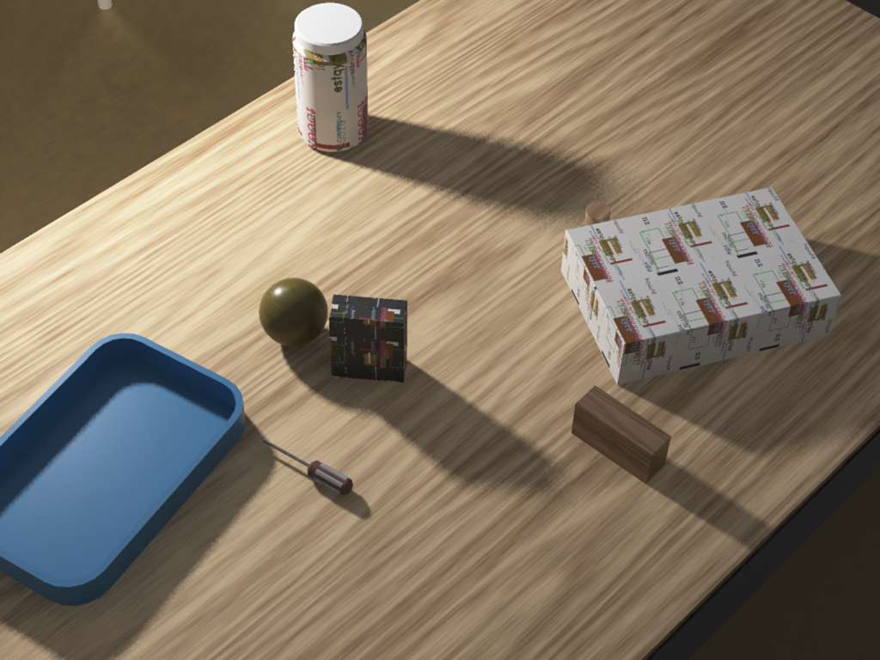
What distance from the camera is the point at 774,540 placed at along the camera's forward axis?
1.25 m

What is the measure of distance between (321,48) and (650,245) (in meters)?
0.39

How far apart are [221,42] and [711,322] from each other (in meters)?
1.90

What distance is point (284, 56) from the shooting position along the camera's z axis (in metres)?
3.12

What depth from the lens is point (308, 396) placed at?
1481 mm

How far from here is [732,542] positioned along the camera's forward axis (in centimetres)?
138.3

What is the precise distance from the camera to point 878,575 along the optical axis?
1.59 meters

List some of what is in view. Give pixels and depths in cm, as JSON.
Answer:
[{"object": "box", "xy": [698, 284], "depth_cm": 150.5}, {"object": "block", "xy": [620, 434], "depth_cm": 140.4}]

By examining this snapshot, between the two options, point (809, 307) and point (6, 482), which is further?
point (809, 307)

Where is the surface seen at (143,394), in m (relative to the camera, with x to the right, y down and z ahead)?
(-0.281, 0.061, 1.475)

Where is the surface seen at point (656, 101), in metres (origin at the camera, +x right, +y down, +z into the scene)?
(0.247, -0.259, 1.773)

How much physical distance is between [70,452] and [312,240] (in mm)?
347

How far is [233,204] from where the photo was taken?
1.65m

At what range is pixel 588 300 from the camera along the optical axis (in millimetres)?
1529

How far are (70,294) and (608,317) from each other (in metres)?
0.54

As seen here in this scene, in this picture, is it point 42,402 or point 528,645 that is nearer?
point 528,645

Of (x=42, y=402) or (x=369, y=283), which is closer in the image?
(x=42, y=402)

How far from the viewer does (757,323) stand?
1.49 metres
